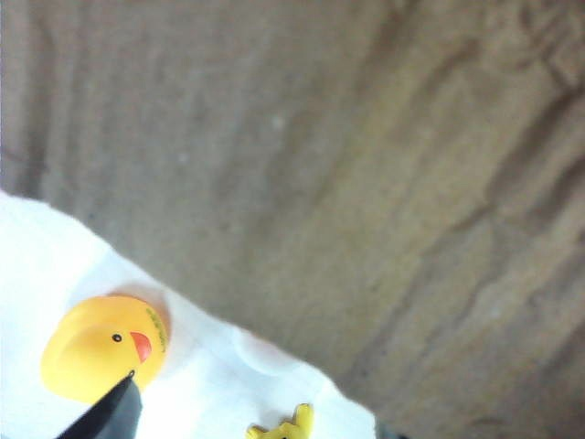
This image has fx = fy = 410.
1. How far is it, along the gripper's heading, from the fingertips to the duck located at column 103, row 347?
4.0cm
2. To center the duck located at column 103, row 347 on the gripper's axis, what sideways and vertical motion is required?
Left 6.1cm, down 3.6cm
